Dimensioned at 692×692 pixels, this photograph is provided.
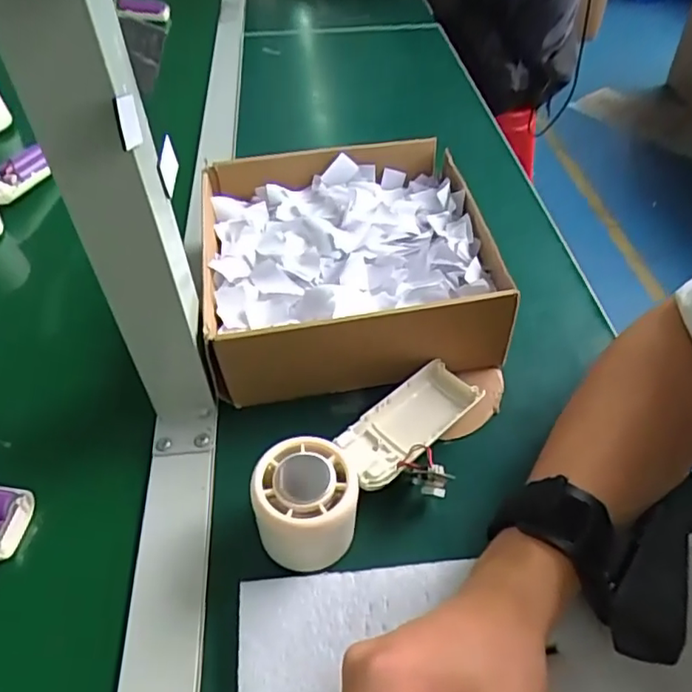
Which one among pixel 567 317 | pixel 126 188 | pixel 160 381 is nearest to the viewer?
pixel 126 188

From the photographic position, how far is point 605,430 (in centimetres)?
32.8

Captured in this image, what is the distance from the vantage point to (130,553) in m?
0.439

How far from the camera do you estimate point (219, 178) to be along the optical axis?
49.3 cm

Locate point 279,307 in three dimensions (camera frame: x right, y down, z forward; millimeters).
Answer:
(-44, -26, 398)

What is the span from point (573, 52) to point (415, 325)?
46.00 inches

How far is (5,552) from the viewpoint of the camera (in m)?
0.340

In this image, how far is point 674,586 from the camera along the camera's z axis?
283mm

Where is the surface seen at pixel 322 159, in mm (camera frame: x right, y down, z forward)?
(-20, -161, 513)

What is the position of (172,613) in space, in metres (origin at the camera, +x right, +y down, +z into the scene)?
(-0.095, 0.146, 0.324)

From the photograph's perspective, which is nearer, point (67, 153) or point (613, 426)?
point (67, 153)

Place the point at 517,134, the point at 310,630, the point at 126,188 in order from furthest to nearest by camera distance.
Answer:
the point at 517,134, the point at 310,630, the point at 126,188

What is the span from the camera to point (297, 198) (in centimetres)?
48.4

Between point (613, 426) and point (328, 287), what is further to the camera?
point (328, 287)

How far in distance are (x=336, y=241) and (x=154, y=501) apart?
21.7 cm

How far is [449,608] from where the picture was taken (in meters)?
0.269

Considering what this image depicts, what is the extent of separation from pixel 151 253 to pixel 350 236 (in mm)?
173

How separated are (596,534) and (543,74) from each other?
1227 mm

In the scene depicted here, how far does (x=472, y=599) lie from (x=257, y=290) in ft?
0.766

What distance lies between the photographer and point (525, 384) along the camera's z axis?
41.9 centimetres

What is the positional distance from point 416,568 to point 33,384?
23.26 inches

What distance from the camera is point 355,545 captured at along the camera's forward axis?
33.4 centimetres

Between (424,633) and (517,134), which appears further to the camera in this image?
(517,134)
